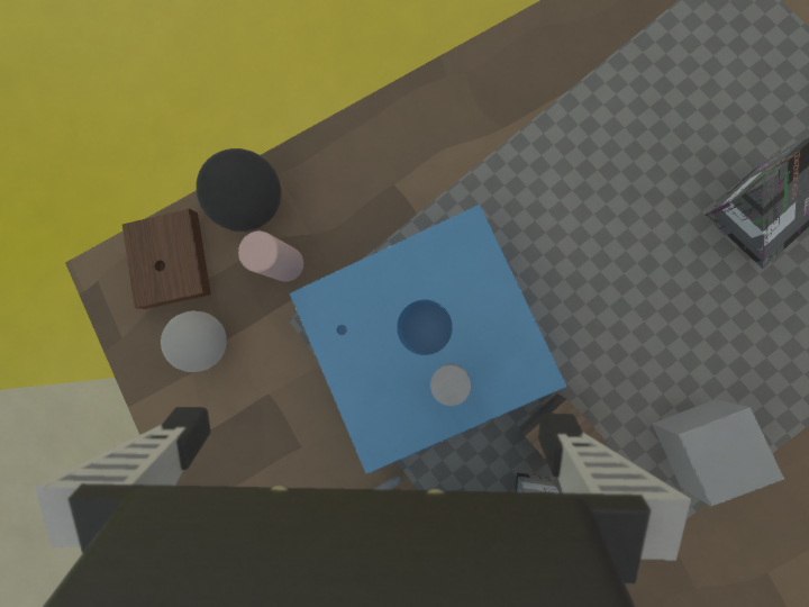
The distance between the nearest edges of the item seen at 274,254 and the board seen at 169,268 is 48 millimeters.
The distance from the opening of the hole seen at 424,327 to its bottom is 31 millimeters.
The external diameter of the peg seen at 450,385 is 23 millimeters.
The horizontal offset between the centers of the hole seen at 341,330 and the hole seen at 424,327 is 54 millimeters.
